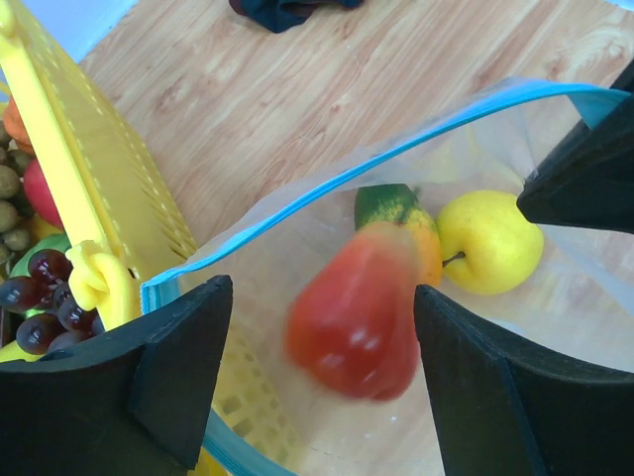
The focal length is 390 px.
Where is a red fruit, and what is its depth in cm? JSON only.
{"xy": [36, 187], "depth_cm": 30.2}
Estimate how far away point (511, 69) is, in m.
0.406
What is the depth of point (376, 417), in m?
0.335
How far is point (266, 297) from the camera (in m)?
0.380
